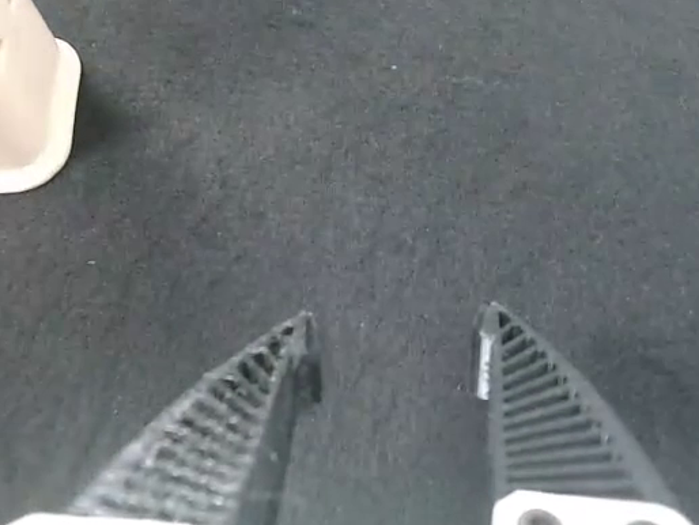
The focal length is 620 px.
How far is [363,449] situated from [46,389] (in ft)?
0.370

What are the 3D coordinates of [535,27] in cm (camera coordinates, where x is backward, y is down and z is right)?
(-26.4, -10.2, 8.0)

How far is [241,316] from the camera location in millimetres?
224

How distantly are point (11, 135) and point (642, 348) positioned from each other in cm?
24.6

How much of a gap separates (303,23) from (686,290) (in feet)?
0.622

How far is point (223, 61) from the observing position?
266 millimetres

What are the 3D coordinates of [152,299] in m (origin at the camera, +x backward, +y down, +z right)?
(-0.230, 0.014, -0.072)

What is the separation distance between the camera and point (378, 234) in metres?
0.232

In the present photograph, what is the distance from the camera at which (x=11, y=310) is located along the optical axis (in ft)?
0.762

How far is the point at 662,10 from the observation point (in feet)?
0.865

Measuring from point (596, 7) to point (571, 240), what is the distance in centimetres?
11.3

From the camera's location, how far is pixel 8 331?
0.753 ft

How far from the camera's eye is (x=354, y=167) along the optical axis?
24.3 centimetres

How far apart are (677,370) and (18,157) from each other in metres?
0.258

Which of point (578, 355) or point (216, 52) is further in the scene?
point (216, 52)

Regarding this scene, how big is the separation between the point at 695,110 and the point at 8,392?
279 millimetres

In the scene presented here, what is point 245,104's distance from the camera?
0.844 ft

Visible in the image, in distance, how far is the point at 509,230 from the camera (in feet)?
0.756

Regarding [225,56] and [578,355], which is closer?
[578,355]

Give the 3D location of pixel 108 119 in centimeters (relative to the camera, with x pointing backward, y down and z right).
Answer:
(-25.9, -6.0, -10.1)
